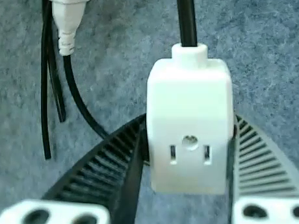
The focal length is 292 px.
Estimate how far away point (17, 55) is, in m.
0.230
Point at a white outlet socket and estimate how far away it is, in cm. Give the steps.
Pixel: (190, 92)
Endpoints: (146, 119), (233, 119)
Size in the image = 233 - 146 = 87 px
Real size ~ 3.3 cm
Depth = focal length * real size / size in the image = 292 * 3.3 / 87 = 11.1 cm
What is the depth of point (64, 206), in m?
0.074
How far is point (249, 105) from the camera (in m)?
0.165
